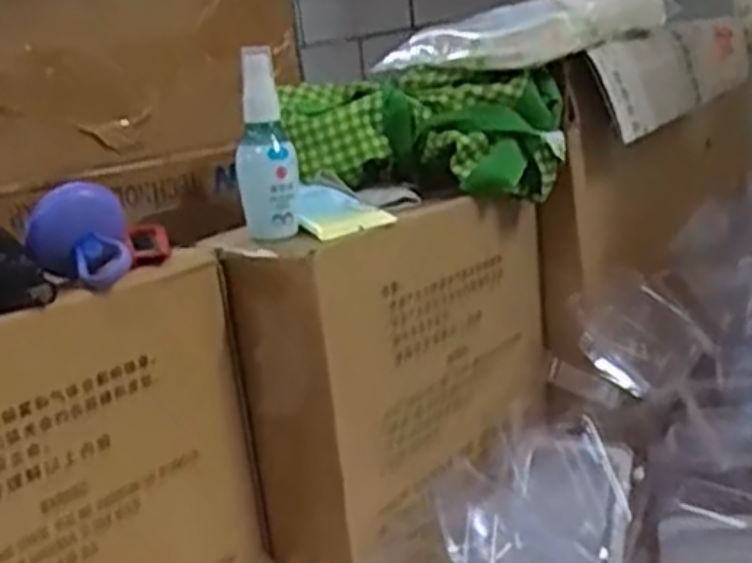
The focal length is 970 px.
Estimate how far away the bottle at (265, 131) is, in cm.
61.5
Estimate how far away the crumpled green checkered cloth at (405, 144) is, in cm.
72.3
